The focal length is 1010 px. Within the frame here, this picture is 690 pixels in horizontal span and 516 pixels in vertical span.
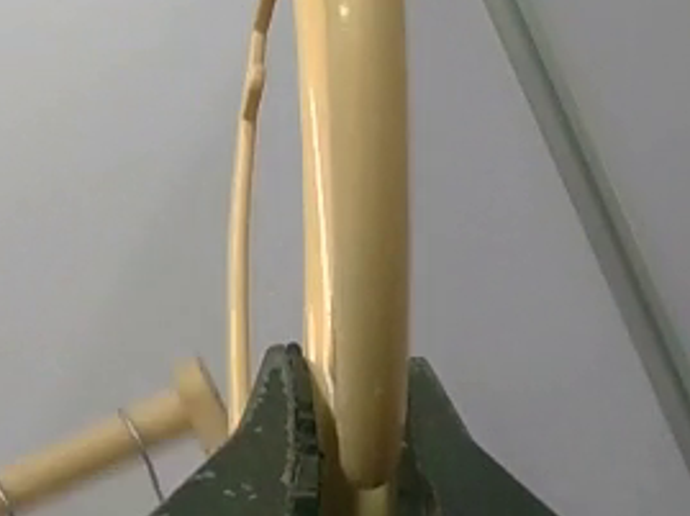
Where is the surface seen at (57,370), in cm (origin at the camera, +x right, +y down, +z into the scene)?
(-22.8, 8.9, 80.6)

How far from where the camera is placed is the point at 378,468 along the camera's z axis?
0.096m

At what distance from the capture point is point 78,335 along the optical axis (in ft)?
2.646

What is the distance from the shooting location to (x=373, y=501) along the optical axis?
9.9 centimetres

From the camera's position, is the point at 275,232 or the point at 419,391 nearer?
the point at 419,391

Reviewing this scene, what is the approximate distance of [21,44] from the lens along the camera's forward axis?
2.599 feet

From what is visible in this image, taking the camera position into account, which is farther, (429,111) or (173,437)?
(429,111)

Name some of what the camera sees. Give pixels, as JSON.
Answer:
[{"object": "cream hanger", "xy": [357, 3]}]

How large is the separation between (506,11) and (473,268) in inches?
8.22

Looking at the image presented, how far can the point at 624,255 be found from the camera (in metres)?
0.806

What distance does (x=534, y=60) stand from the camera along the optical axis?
0.803 meters

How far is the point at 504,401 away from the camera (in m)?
0.833

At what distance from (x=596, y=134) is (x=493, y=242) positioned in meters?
0.121

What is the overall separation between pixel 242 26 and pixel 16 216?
23.3 cm

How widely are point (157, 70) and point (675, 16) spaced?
41.1 cm

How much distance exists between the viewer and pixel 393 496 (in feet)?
0.329

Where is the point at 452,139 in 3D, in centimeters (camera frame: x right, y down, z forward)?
(8.8, -9.6, 81.7)
